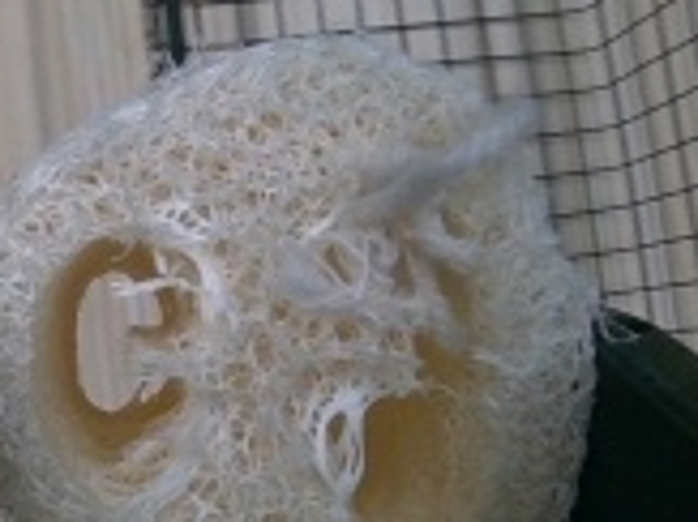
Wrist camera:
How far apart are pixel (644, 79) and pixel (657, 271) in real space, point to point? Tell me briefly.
Around 2.4 inches.
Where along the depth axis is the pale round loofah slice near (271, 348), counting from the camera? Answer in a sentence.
The depth is 3.0 inches.
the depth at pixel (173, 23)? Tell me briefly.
Roughly 11.0 inches.
